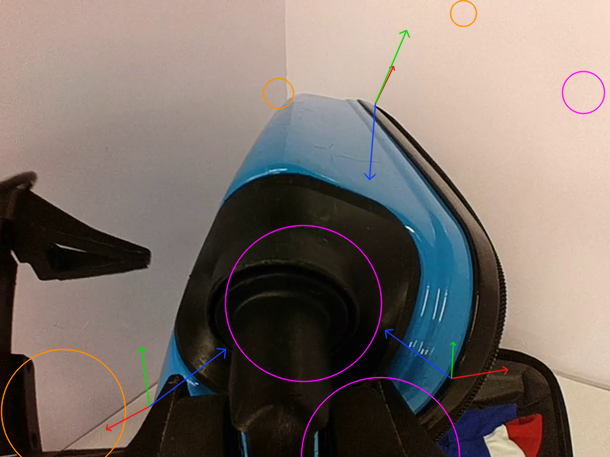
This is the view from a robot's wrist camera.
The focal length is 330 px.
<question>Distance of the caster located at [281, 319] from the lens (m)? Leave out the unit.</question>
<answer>0.075</answer>
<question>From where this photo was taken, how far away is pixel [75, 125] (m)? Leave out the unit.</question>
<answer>0.349</answer>
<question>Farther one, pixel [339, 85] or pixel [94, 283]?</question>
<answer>pixel [339, 85]</answer>
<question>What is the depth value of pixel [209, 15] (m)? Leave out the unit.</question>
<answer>0.451</answer>
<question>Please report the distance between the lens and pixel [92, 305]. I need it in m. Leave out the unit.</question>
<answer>0.422</answer>
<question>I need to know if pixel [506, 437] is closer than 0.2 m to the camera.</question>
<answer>nope</answer>
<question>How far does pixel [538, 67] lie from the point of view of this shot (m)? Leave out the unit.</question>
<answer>0.352</answer>
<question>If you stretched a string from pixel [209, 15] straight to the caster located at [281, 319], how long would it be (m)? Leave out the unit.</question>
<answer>0.551</answer>
